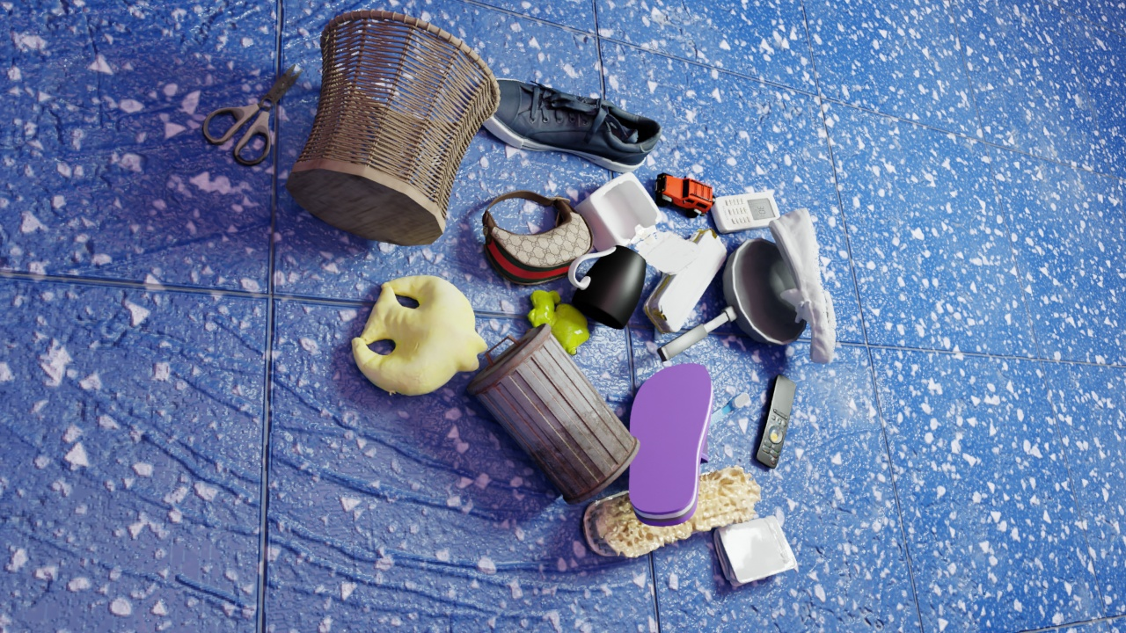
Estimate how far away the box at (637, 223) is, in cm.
119.9
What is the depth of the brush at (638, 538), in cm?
109.8
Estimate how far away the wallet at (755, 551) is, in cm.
115.9
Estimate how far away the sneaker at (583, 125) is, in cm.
118.0
